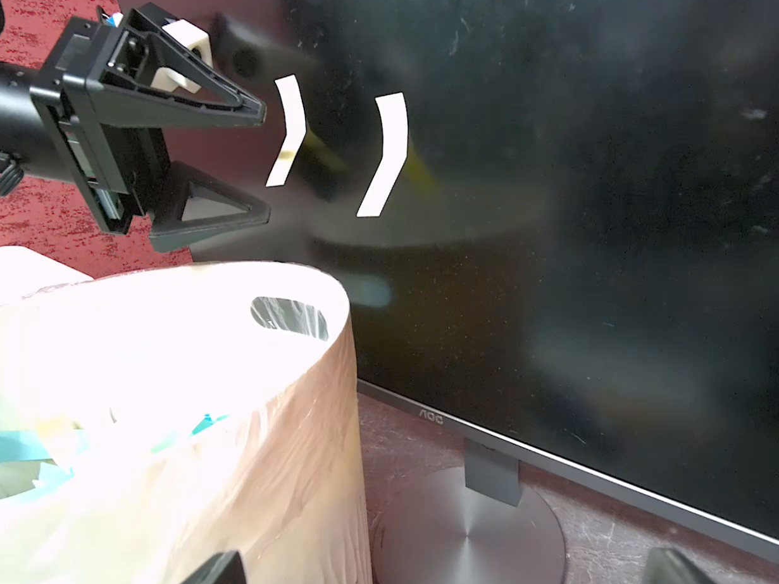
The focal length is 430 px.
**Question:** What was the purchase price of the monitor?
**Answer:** The purchase price of the monitor cannot be determined from the photo.

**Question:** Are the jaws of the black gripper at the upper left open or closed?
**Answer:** The jaws of the black gripper are open.

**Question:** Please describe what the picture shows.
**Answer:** The picture shows a black robotic gripper above a pale, plastic-lined bin, beside a large black AOC monitor with two white strips on its screen, against a reddish background.

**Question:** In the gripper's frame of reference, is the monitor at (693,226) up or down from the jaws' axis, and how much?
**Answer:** The tool-frame vertical offset from the gripper line to the monitor at (693,226) comes out to 4.0 cm up.

